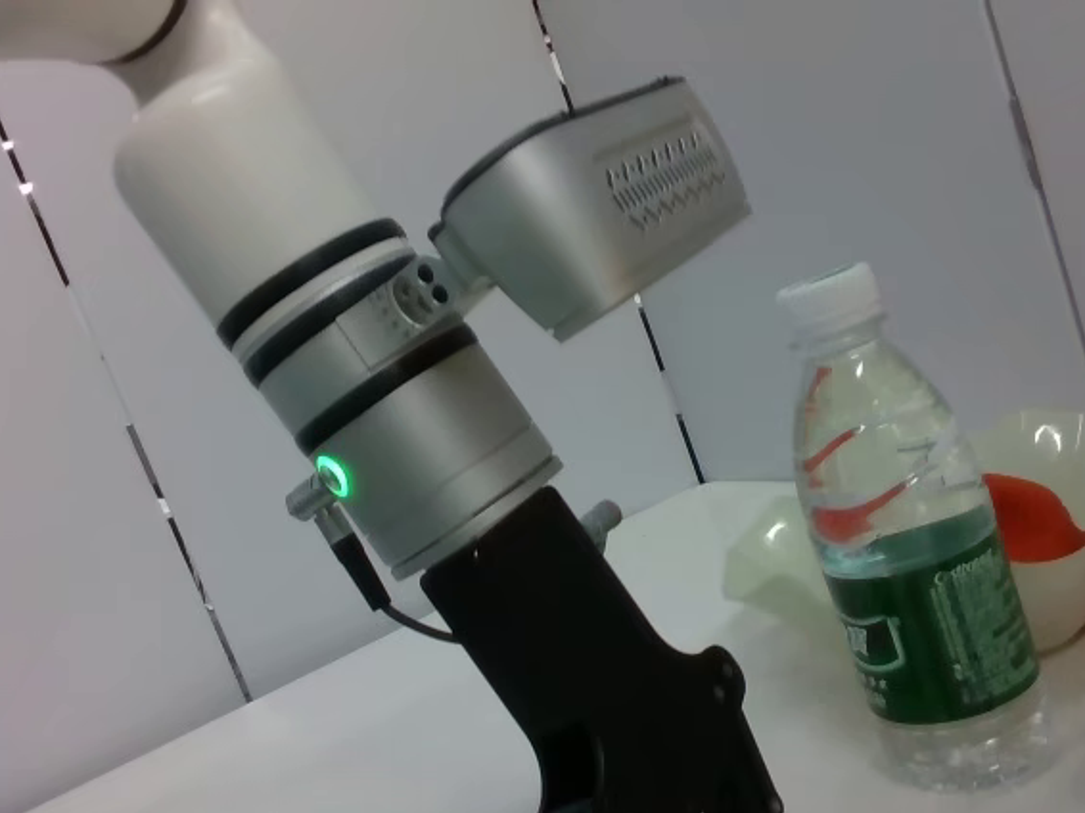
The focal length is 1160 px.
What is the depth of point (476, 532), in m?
0.300
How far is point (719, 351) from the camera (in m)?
0.885
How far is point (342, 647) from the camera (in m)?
0.873
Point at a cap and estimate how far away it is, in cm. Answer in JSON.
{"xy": [831, 305], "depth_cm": 36.7}
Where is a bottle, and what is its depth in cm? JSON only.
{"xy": [898, 509], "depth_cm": 37.1}
